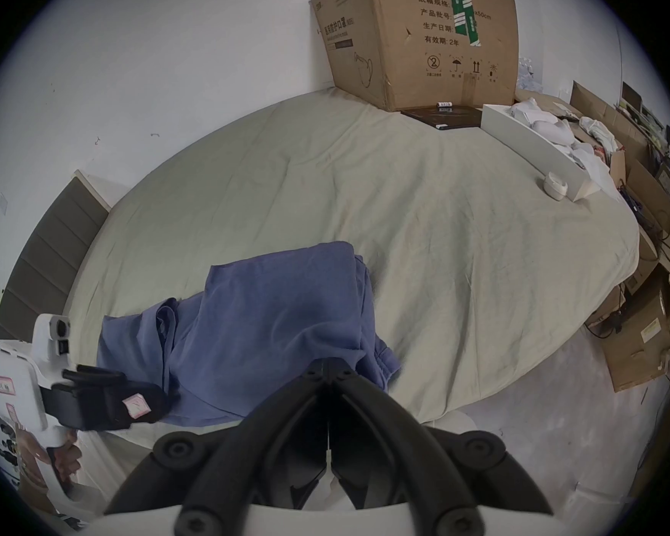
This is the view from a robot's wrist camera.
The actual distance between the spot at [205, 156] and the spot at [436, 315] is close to 0.78 m.
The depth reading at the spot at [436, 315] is 0.18 m.
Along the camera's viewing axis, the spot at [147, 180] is 0.73 m out.
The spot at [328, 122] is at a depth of 0.47 m.
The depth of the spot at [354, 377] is 0.08 m.
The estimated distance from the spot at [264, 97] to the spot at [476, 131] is 0.92 m.
